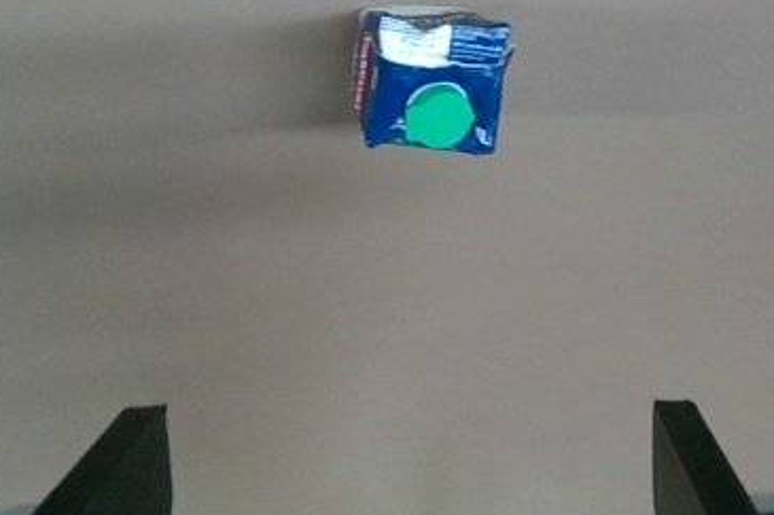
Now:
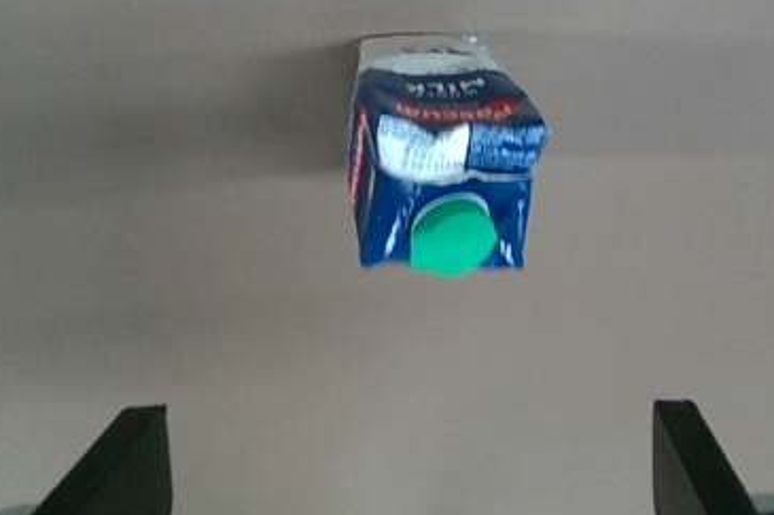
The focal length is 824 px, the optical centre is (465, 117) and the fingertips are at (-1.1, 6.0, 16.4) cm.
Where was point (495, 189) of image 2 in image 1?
[472, 78]
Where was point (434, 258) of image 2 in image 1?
[424, 130]
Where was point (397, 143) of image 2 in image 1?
[395, 35]
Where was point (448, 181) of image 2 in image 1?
[435, 66]
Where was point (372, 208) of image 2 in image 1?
[375, 98]
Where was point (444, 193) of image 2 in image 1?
[432, 79]
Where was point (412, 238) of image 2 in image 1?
[407, 113]
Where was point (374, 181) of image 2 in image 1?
[376, 75]
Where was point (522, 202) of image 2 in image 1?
[494, 92]
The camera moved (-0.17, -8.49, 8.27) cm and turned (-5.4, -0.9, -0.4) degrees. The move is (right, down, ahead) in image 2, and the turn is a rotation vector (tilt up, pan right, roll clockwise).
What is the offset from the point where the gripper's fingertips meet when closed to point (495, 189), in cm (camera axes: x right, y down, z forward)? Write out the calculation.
Same point in image 1: (472, 78)
Lens distortion: small
Without the rotation = (472, 78) rotated by (5.4, 0.9, 0.4) degrees = (486, 0)
Shift in y = 0 - 189 = -189 px
Pixels from centre = 0 - 117 = -117 px
Depth = (focal length * move down - pixels from centre * move ahead) / shift = (824 * (-8.49) - (-117) * 8.27) / (-189) = (-6995.76 - (-967.59)) / (-189) = -6028.17 / (-189) = 31.9 cm
Right of the camera = (x - centre x) * depth / focal length = (495 - 465) * 31.9 / 824 = 1.2 cm
Down from the camera = (y - centre y) * depth / focal length = (189 - 117) * 31.9 / 824 = 2.8 cm
From the fingertips = (right, down, depth) - fingertips = (1.2, 2.8, 31.9) - (-1.1, 6.0, 16.4) = (2.3, -3.2, 15.5) cm
Between the fingers? no
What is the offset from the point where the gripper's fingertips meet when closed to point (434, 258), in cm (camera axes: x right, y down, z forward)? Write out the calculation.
Same point in image 1: (424, 130)
Lens distortion: small
Without the rotation = (424, 130) rotated by (5.4, 0.9, 0.4) degrees = (437, 52)
Shift in y = 52 - 258 = -206 px
Pixels from centre = 52 - 117 = -65 px
Depth = (focal length * move down - pixels from centre * move ahead) / shift = (824 * (-8.49) - (-65) * 8.27) / (-206) = (-6995.76 - (-537.55)) / (-206) = -6458.21 / (-206) = 31.4 cm
Right of the camera = (x - centre x) * depth / focal length = (434 - 465) * 31.4 / 824 = -1.2 cm
Down from the camera = (y - centre y) * depth / focal length = (258 - 117) * 31.4 / 824 = 5.4 cm
From the fingertips = (right, down, depth) - fingertips = (-1.2, 5.4, 31.4) - (-1.1, 6.0, 16.4) = (-0.1, -0.6, 15.0) cm
Between the fingers? no
